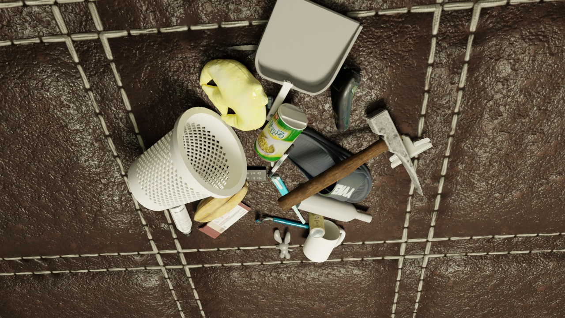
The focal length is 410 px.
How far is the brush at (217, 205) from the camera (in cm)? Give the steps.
Edge pixels: (194, 215), (246, 194)
Actual span parallel to the image plane ≈ 14.0 cm
Span in pixels = √((246 - 194)² + (215 - 194)²) = 56 px
Depth = focal length × actual span / span in pixels = 410 × 14.0 / 56 = 102.5 cm
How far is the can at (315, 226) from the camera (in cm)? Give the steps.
Edge pixels: (315, 214), (317, 237)
Actual span parallel to the image plane ≈ 6.1 cm
Span in pixels = √((317 - 315)² + (237 - 214)²) = 23 px
Depth = focal length × actual span / span in pixels = 410 × 6.1 / 23 = 108.7 cm
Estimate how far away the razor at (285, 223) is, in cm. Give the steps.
Edge pixels: (255, 220), (308, 226)
Actual span parallel to the image plane ≈ 14.2 cm
Span in pixels = √((308 - 255)² + (226 - 220)²) = 53 px
Depth = focal length × actual span / span in pixels = 410 × 14.2 / 53 = 109.8 cm
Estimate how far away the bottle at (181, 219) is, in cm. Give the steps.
Edge pixels: (176, 206), (188, 235)
Actual span parallel to the image plane ≈ 8.2 cm
Span in pixels = √((188 - 176)² + (235 - 206)²) = 31 px
Depth = focal length × actual span / span in pixels = 410 × 8.2 / 31 = 108.5 cm
